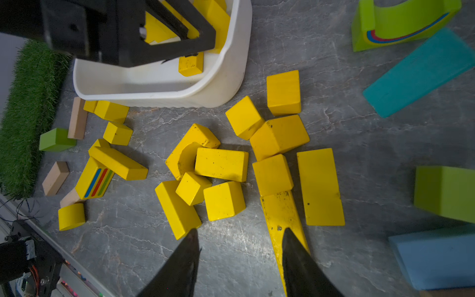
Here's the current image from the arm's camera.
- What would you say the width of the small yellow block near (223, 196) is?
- That'd be about 3.9cm.
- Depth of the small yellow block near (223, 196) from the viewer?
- About 16.2cm.
